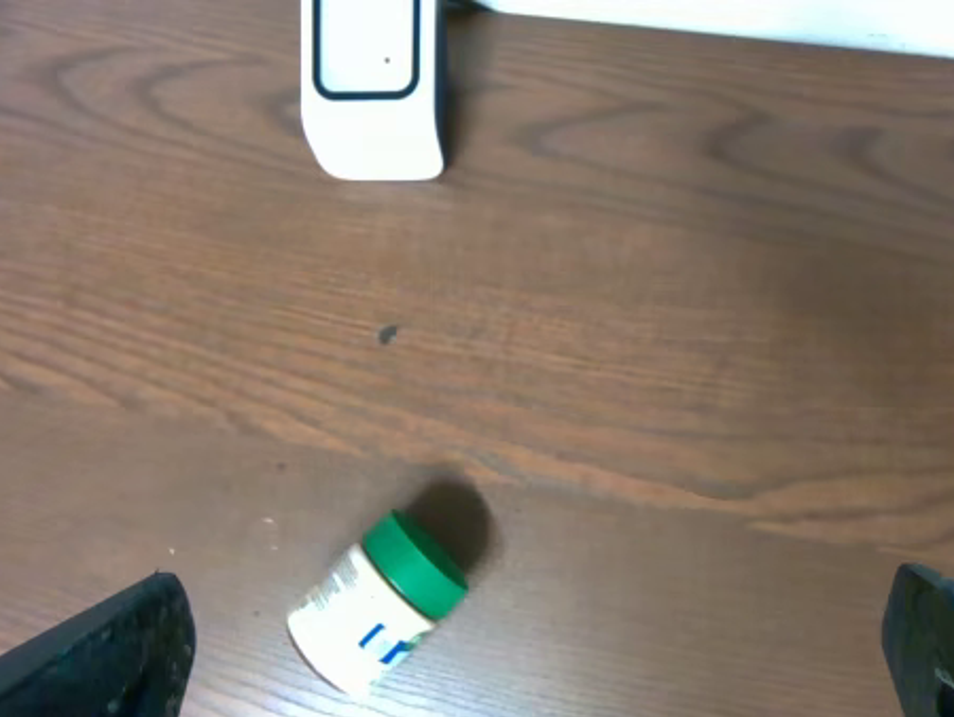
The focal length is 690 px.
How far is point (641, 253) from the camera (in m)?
0.469
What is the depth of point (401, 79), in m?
0.439
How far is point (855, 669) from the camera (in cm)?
39.7
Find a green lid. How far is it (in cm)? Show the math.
Position in the image: (408, 554)
Endpoints: (375, 526), (454, 605)
Apparent size = √((454 − 375)² + (605 − 526)²) = 112 px
Actual size ≈ 6.2 cm
Distance from the camera = focal length × actual size / apparent size = 690 × 6.2 / 112 = 38.2 cm
